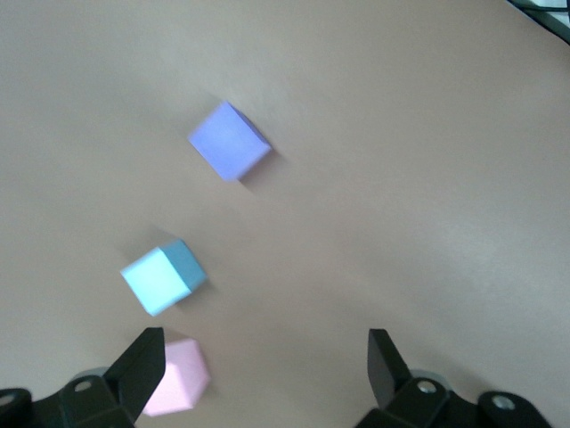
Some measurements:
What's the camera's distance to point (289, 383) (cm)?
47.0 cm
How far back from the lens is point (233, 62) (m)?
0.417 m
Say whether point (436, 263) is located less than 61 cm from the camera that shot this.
yes
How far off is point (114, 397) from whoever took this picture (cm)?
10.3 cm
